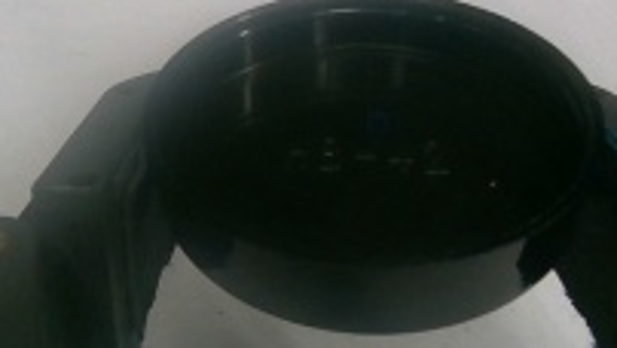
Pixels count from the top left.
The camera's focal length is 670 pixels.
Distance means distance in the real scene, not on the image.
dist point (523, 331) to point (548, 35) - 0.099 m
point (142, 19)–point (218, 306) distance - 0.074 m
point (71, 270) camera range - 0.070 m
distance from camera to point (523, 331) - 0.157 m
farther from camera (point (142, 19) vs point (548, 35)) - Point (548, 35)
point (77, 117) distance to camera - 0.146 m
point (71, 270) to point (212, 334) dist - 0.069 m
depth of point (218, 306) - 0.138 m
